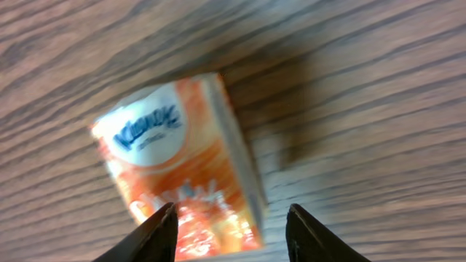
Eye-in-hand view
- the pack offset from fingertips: left: 1.8 centimetres, up: 2.2 centimetres, forward: 0.4 centimetres
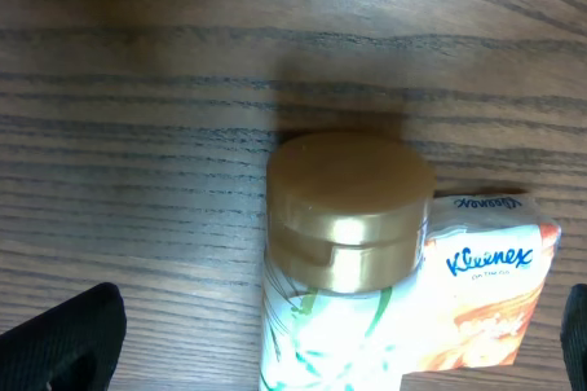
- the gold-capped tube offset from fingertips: right: 0.4 centimetres, up: 1.6 centimetres, forward: 1.9 centimetres
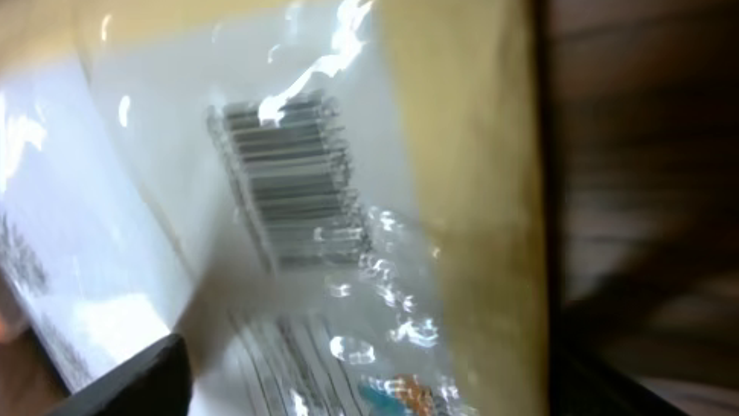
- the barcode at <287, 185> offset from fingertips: left: 1.2 centimetres, up: 3.8 centimetres, forward: 0.0 centimetres
